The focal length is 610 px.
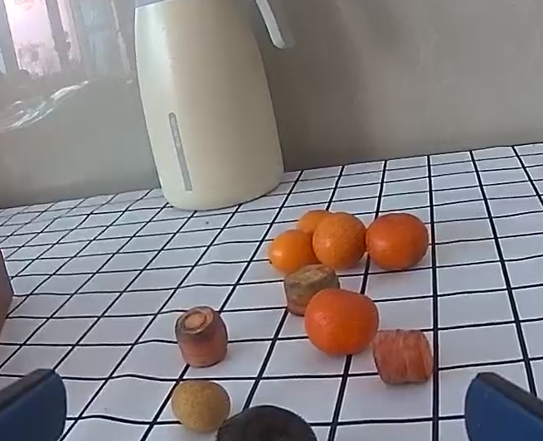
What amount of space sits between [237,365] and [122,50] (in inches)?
20.36

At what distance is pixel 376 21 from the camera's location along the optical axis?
2.142ft

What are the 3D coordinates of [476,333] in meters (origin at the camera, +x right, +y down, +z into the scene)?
(0.112, 0.061, 0.321)

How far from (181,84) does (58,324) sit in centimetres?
26.5

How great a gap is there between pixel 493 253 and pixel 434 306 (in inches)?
3.20

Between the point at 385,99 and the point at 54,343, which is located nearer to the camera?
the point at 54,343

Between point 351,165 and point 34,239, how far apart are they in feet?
1.212

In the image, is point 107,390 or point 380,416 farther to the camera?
point 107,390

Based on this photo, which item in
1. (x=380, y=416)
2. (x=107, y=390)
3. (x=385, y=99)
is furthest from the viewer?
(x=385, y=99)

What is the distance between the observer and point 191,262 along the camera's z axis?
501 millimetres

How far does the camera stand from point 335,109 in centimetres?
69.6

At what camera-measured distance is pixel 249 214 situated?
59.2cm

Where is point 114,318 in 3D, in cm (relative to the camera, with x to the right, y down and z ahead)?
(-11.2, 7.0, 42.8)

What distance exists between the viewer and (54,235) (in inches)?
25.59

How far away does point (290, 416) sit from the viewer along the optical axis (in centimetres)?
24.7

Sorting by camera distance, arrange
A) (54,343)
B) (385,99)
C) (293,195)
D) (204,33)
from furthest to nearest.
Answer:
(385,99)
(293,195)
(204,33)
(54,343)

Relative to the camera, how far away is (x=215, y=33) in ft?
1.889

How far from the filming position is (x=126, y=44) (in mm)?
730

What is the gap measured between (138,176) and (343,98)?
0.925 ft

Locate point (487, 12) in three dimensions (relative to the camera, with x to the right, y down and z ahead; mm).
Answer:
(235, -227, 620)

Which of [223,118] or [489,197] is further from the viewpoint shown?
[223,118]

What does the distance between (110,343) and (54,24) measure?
517mm

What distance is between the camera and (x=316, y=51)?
26.80 inches
